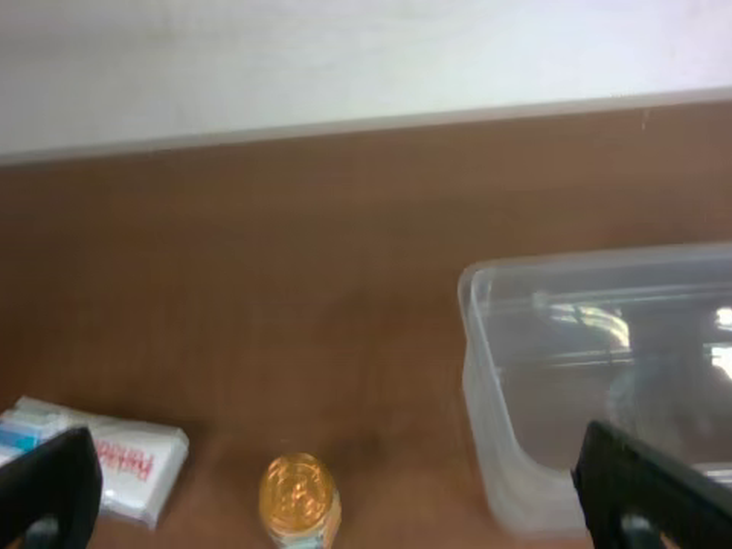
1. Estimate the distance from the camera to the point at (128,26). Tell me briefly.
About 53.1 cm from the camera.
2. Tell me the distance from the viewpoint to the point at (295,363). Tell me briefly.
About 37.7 cm from the camera.
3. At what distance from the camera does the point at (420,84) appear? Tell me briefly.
It's about 60.1 cm away.
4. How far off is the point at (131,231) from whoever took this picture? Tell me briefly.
I'd say 49.9 cm.
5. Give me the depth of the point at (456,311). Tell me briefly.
About 40.8 cm from the camera.
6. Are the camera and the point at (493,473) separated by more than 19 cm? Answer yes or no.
yes
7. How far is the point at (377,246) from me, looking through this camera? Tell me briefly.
It's roughly 46.7 cm from the lens.
